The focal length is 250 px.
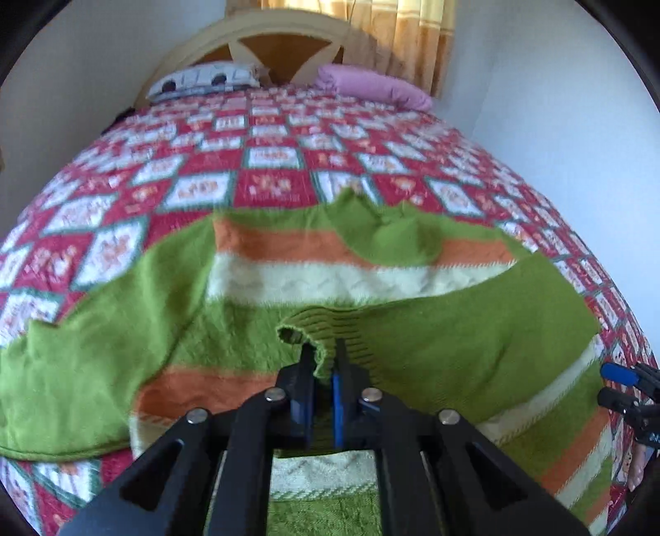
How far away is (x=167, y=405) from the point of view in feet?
0.380

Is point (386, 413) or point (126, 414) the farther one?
point (126, 414)

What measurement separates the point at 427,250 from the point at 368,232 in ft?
0.214

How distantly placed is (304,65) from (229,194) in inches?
57.20

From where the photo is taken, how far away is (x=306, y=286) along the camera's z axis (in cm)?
20.3

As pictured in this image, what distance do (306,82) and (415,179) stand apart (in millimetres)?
1342

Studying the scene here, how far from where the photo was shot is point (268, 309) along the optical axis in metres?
0.182

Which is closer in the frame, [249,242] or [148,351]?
[148,351]

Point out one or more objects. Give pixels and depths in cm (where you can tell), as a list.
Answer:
- pink pillow [370, 85]: 90.7 cm
- small knitted sweater [433, 342]: 14.8 cm
- curved cream headboard [284, 37]

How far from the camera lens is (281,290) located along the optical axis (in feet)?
0.644

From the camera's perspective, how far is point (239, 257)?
0.671ft

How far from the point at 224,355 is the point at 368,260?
15.0 centimetres

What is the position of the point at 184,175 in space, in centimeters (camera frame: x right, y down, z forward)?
(-20.1, -15.5, 30.6)

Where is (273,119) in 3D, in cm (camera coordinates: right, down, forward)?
(-12.4, -41.6, 54.6)

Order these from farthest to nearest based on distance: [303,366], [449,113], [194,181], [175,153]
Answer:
[449,113] → [175,153] → [194,181] → [303,366]

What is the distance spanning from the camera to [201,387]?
0.133 m

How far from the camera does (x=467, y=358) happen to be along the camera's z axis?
0.144m

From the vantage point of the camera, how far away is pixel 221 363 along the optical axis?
147mm
